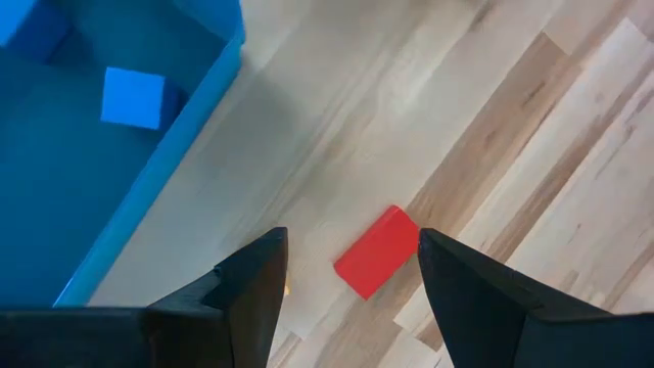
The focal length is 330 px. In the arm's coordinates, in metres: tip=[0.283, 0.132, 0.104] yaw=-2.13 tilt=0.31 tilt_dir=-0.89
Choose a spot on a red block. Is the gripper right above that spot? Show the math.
Red block: pixel (382, 249)
Going straight down, the gripper lands at: (327, 205)
Offset right in the picture ~ 0.036 m
Offset up in the picture ~ -0.029 m
Picture right, in the arm's axes = (cos(yaw), sin(yaw)) = (cos(-2.13), sin(-2.13)) = (-0.531, -0.848)
Picture up, in the arm's axes = (-sin(yaw), cos(yaw)) = (0.848, -0.531)
Move = offset right * picture right + offset up * picture up = 0.036 * (-0.531, -0.848) + (-0.029) * (0.848, -0.531) = (-0.044, -0.015) m
Goal = tip + move = (0.283, 0.132) + (-0.044, -0.015) = (0.239, 0.117) m
Distance to move = sqrt((-0.044)**2 + (-0.015)**2) = 0.046 m
Lined up (within 0.02 m)? 0.046 >= 0.02, so no
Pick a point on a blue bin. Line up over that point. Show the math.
Blue bin: pixel (87, 169)
Going straight down, the gripper lands at: (327, 205)
Offset right in the picture ~ -0.151 m
Offset up in the picture ~ 0.026 m
Picture right, in the arm's axes = (cos(yaw), sin(yaw)) = (cos(-2.13), sin(-2.13)) = (-0.531, -0.848)
Picture up, in the arm's axes = (-sin(yaw), cos(yaw)) = (0.848, -0.531)
Move = offset right * picture right + offset up * picture up = -0.151 * (-0.531, -0.848) + 0.026 * (0.848, -0.531) = (0.102, 0.114) m
Goal = tip + move = (0.283, 0.132) + (0.102, 0.114) = (0.385, 0.246) m
Distance to move = sqrt(0.102**2 + 0.114**2) = 0.153 m
Already lined up (within 0.02 m)? 0.153 >= 0.02, so no
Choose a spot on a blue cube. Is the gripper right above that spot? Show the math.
Blue cube: pixel (141, 97)
Going straight down, the gripper lands at: (327, 205)
Offset right in the picture ~ -0.104 m
Offset up in the picture ~ 0.064 m
Picture right, in the arm's axes = (cos(yaw), sin(yaw)) = (cos(-2.13), sin(-2.13)) = (-0.531, -0.848)
Picture up, in the arm's axes = (-sin(yaw), cos(yaw)) = (0.848, -0.531)
Move = offset right * picture right + offset up * picture up = -0.104 * (-0.531, -0.848) + 0.064 * (0.848, -0.531) = (0.109, 0.054) m
Goal = tip + move = (0.283, 0.132) + (0.109, 0.054) = (0.392, 0.186) m
Distance to move = sqrt(0.109**2 + 0.054**2) = 0.122 m
Lined up (within 0.02 m)? 0.122 >= 0.02, so no
